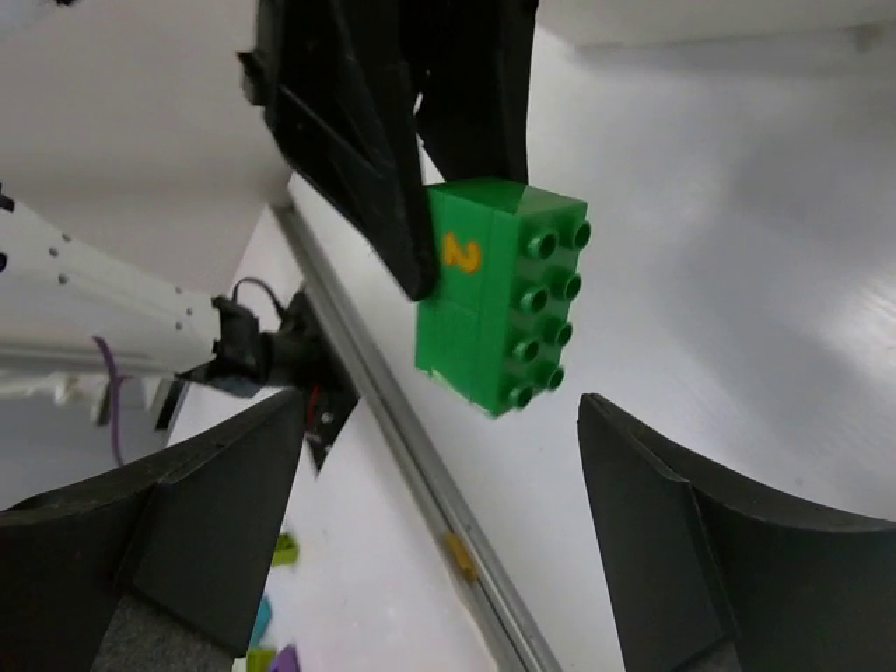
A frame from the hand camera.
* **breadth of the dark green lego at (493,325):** 4 centimeters.
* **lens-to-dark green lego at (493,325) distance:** 16 centimeters.
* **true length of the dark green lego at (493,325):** 7 centimeters.
